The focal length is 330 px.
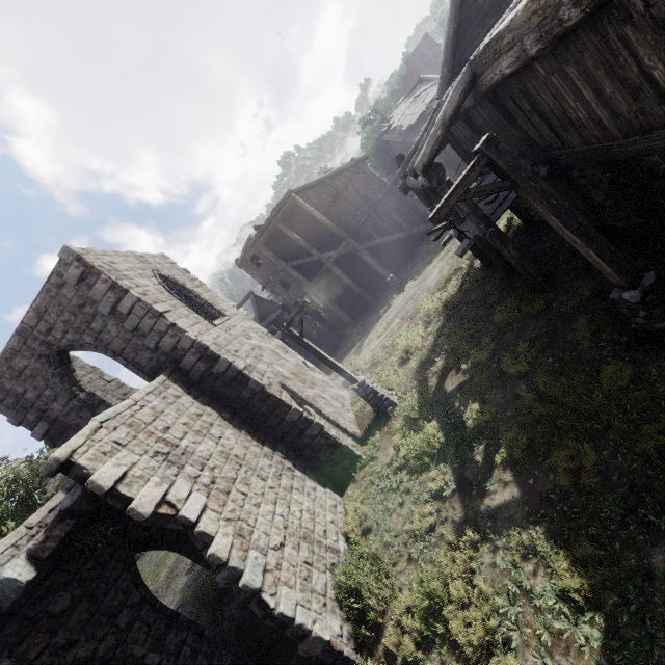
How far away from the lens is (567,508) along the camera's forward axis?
5453mm

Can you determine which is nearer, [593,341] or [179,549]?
[593,341]

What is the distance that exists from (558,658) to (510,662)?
0.65 metres

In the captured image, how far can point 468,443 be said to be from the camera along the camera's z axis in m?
8.40

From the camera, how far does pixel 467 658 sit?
534cm

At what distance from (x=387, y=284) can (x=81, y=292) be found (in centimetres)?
2138

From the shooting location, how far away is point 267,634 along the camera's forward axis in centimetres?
902

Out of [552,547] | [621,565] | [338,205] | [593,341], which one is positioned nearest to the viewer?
[621,565]

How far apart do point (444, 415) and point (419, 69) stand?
4801 centimetres

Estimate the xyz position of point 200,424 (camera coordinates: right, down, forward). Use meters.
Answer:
(-3.69, 2.56, 9.25)

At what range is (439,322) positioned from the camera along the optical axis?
14.7 meters

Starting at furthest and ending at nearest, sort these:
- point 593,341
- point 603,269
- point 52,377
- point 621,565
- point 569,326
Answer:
point 52,377
point 569,326
point 593,341
point 603,269
point 621,565

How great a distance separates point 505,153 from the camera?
5.16 m

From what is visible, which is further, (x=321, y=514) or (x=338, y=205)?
(x=338, y=205)

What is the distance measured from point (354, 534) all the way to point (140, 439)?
234 inches

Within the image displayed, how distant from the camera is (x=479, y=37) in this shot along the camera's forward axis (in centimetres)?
1130

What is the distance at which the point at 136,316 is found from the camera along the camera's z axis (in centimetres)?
1030

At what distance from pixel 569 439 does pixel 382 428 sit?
681 cm

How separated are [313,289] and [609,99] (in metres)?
21.5

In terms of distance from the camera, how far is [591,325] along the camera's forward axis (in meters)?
7.55

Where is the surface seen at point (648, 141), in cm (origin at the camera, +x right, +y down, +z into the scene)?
(525, -317, 552)

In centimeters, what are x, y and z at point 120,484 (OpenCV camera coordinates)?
(-399, 286, 625)

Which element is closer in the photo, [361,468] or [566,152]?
[566,152]
